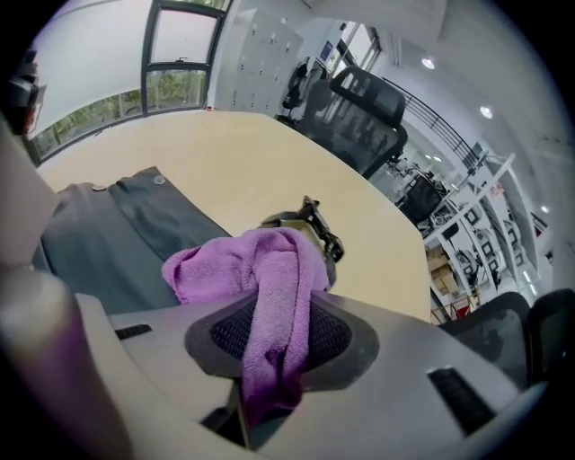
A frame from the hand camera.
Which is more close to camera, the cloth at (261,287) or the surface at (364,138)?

The cloth at (261,287)

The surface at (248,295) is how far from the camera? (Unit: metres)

0.093 m

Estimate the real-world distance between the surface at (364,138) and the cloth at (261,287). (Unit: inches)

28.6 in

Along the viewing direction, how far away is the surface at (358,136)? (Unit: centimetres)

51.8 cm

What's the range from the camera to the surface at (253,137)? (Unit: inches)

14.7 in

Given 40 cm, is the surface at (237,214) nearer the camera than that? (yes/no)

Yes

